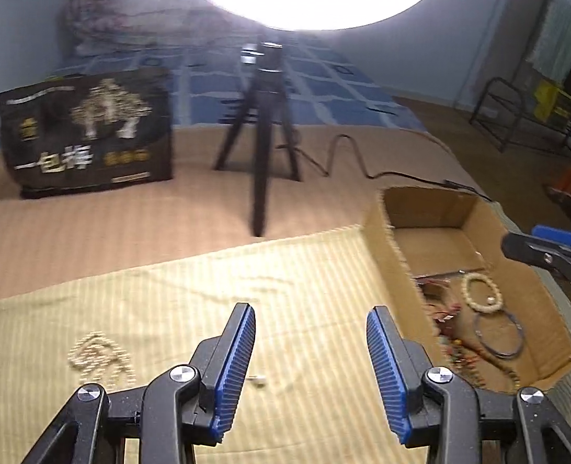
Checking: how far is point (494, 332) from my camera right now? 11.5 inches
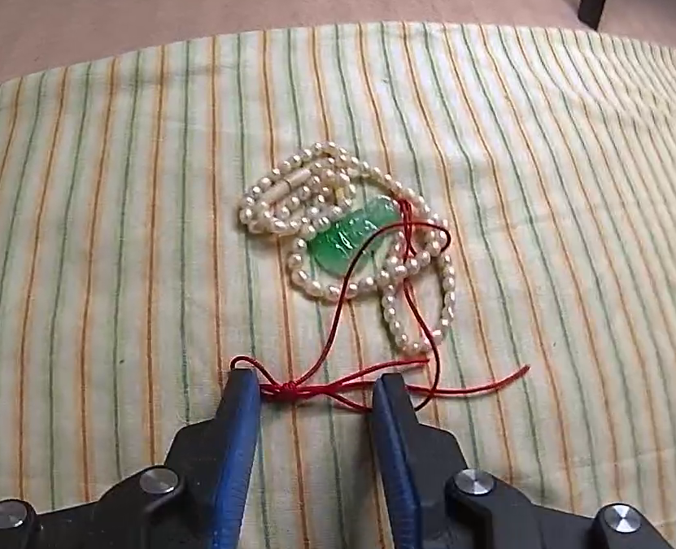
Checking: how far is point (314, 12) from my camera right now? 7.6 inches
